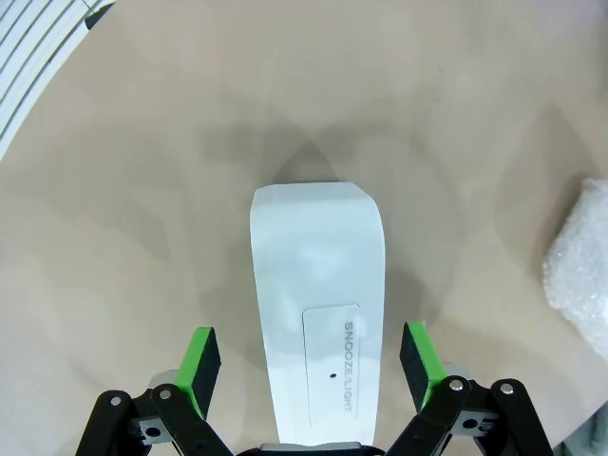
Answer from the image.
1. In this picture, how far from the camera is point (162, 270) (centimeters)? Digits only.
19
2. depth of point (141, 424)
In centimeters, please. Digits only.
9
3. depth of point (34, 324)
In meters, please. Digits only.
0.20
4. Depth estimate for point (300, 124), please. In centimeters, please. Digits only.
17
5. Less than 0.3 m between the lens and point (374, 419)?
Yes
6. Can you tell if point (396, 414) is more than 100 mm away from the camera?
Yes
